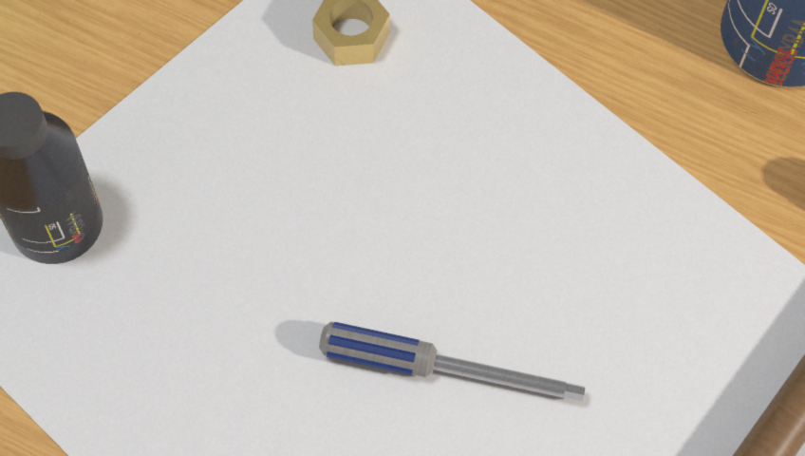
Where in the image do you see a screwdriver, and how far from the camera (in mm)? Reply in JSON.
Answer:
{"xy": [426, 359], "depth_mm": 760}

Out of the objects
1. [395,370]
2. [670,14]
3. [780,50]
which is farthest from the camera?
[670,14]

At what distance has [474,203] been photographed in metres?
0.820

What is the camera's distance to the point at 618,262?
0.806m

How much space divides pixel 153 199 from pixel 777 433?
35.3cm

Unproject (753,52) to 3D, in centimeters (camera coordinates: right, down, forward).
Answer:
(19.7, -9.8, 83.7)

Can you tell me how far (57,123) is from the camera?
0.737 meters

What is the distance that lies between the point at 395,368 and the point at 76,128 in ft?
0.761

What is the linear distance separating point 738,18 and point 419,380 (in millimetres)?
272

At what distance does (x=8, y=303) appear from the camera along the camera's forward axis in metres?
0.790

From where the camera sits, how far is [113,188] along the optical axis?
2.691 ft

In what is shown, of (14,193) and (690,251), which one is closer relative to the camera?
(14,193)

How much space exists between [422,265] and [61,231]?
0.191m

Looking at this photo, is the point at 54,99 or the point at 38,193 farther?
the point at 54,99

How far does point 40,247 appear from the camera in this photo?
0.780 m

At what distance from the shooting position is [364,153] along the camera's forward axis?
2.731 feet

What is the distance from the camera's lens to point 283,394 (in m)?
0.770

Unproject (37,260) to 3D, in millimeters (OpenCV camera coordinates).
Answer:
(-196, 18, 798)
